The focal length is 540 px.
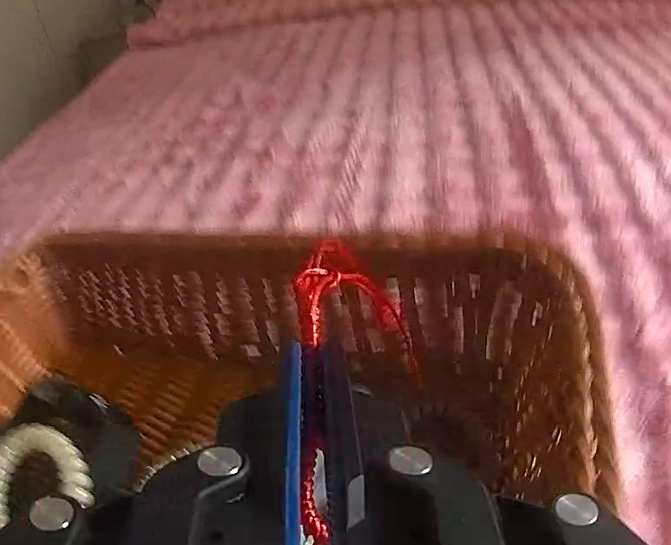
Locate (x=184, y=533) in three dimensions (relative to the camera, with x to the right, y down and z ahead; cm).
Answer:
(-2.2, 3.9, 7.0)

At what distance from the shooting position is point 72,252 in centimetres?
26.3

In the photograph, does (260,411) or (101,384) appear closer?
(260,411)

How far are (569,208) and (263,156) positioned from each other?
9.26 inches

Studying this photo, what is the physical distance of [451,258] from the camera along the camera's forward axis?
209mm

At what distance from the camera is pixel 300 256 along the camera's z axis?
22.5cm

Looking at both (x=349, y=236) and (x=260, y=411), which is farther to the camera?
(x=349, y=236)

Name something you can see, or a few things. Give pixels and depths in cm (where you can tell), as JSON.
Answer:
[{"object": "cream spiral hair tie", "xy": [35, 472]}, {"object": "red cord bracelet", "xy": [313, 319]}, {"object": "wicker basket", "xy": [583, 358], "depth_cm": 15.6}]

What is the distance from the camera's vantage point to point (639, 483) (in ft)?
0.576

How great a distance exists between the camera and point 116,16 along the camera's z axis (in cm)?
165.4

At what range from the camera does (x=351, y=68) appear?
0.535 meters

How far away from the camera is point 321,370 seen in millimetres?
115

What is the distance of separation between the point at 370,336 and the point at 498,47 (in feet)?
1.413

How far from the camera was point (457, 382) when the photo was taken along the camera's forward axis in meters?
0.221

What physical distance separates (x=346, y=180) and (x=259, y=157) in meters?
0.087

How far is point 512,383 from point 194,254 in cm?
15.0

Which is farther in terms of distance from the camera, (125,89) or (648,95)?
(125,89)

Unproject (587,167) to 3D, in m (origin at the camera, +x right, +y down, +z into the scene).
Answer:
(0.174, -0.070, 0.336)
